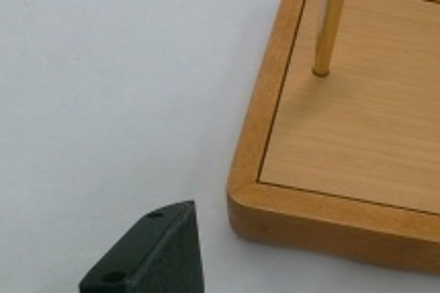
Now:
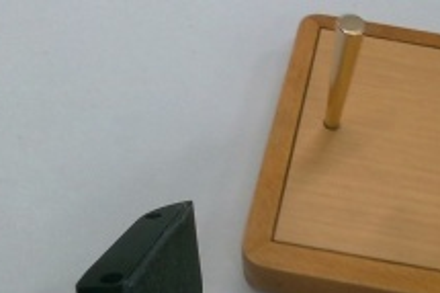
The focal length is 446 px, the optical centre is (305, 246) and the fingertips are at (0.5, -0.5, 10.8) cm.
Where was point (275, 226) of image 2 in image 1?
[260, 167]
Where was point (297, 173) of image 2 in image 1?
[284, 117]
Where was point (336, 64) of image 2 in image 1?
[323, 14]
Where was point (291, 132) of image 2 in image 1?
[279, 78]
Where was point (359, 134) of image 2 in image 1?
[348, 81]
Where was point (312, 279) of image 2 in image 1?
[299, 220]
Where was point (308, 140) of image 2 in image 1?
[295, 85]
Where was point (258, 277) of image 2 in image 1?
[244, 220]
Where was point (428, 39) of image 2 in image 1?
out of view
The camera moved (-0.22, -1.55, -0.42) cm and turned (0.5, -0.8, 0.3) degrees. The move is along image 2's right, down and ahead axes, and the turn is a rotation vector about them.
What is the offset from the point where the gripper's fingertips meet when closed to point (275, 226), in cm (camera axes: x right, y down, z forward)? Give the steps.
Same point in image 1: (260, 167)
Lens distortion: small
With the camera's turn undone = (260, 167) rotated by (-0.5, 0.8, -0.3) degrees = (266, 171)
Parallax in y = 171 − 226 = -55 px
Pixels from centre = 171 − 246 = -75 px
Depth = (focal length × move down − pixels from centre × move ahead) / parallax = (446 × (-1.55) − (-75) × (-0.42)) / (-55) = (-691.3 − 31.5) / (-55) = -722.8 / (-55) = 13.1 cm
Right of the camera = (x − centre x) × depth / focal length = (275 − 305) × 13.1 / 446 = -0.9 cm
Down from the camera = (y − centre y) × depth / focal length = (226 − 246) × 13.1 / 446 = -0.6 cm
Offset = (right, down, depth) − fingertips = (-0.9, -0.6, 13.1) − (0.5, -0.5, 10.8) = (-1.4, -0.1, 2.3) cm
If I closed now, would that point be between the fingertips? no
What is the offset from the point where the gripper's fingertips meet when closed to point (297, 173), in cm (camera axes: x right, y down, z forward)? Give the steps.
Same point in image 1: (284, 117)
Lens distortion: small
With the camera's turn undone = (284, 117) rotated by (-0.5, 0.8, -0.3) degrees = (290, 121)
Parallax in y = 121 − 173 = -52 px
Pixels from centre = 121 − 246 = -125 px
Depth = (focal length × move down − pixels from centre × move ahead) / parallax = (446 × (-1.55) − (-125) × (-0.42)) / (-52) = (-691.3 − 52.5) / (-52) = -743.8 / (-52) = 14.3 cm
Right of the camera = (x − centre x) × depth / focal length = (297 − 305) × 14.3 / 446 = -0.3 cm
Down from the camera = (y − centre y) × depth / focal length = (173 − 246) × 14.3 / 446 = -2.3 cm
Offset = (right, down, depth) − fingertips = (-0.3, -2.3, 14.3) − (0.5, -0.5, 10.8) = (-0.8, -1.8, 3.5) cm
If I closed now, would that point be between the fingertips? no
